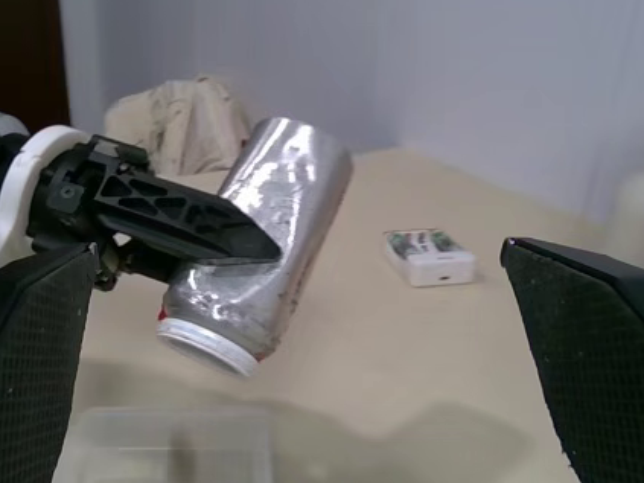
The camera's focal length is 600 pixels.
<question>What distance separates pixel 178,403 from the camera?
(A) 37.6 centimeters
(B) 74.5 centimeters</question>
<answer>A</answer>
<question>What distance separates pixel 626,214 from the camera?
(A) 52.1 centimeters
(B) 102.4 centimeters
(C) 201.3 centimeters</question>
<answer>A</answer>
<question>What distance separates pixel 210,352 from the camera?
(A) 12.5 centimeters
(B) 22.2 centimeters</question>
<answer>B</answer>
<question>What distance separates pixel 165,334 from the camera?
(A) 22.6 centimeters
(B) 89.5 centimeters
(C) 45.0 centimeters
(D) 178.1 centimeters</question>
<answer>A</answer>
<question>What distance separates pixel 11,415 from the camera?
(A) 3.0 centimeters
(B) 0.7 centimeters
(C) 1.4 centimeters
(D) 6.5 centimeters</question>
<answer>D</answer>
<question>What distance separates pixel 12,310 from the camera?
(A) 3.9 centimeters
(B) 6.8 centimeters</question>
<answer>B</answer>
